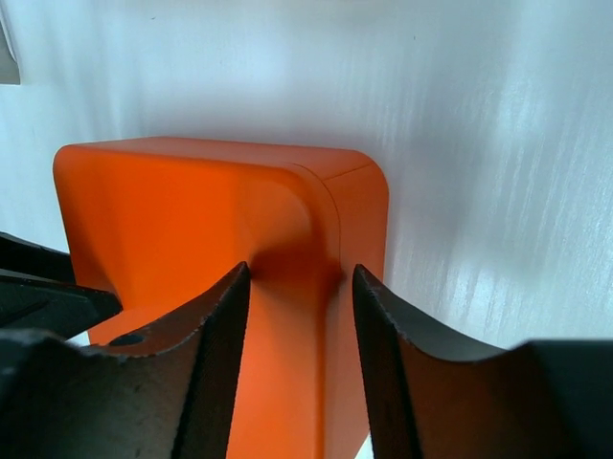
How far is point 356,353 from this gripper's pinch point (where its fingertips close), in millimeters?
51

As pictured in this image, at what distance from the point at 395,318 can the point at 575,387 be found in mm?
60

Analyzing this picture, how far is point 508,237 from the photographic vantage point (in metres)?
0.155

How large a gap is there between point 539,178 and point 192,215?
140 mm

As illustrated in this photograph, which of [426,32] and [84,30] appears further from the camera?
[84,30]

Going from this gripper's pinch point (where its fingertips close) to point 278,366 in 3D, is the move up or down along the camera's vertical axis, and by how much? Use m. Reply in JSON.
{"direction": "down", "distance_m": 0.040}

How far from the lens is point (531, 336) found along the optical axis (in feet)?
0.527

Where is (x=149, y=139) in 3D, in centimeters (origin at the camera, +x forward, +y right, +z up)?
(23.3, -9.9, 5.6)

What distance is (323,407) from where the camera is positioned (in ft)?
0.499

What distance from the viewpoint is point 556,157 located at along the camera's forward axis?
0.139m

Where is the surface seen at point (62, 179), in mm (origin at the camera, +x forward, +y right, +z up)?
(213, -140, 29)

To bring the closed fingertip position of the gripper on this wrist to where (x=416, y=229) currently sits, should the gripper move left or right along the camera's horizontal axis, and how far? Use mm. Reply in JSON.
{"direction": "right", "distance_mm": 53}

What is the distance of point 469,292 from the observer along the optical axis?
170 millimetres

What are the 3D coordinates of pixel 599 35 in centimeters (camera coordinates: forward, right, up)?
(12.4, 9.7, 6.4)

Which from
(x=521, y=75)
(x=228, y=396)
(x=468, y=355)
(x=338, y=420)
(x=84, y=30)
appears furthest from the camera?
(x=84, y=30)

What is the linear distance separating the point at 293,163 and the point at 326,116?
0.052 metres

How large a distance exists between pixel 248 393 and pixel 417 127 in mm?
142

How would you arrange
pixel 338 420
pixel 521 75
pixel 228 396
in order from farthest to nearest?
pixel 338 420, pixel 521 75, pixel 228 396

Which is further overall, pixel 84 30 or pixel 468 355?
pixel 84 30

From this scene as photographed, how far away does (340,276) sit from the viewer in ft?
0.467

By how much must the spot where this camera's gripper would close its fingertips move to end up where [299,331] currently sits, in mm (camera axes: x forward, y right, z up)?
(-6, -1, -21)

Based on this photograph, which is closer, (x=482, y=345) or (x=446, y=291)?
(x=482, y=345)

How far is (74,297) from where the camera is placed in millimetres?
202

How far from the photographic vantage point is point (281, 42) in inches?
7.32

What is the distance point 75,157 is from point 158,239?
0.074 m

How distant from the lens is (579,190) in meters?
0.138

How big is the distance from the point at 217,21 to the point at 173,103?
6.0 cm
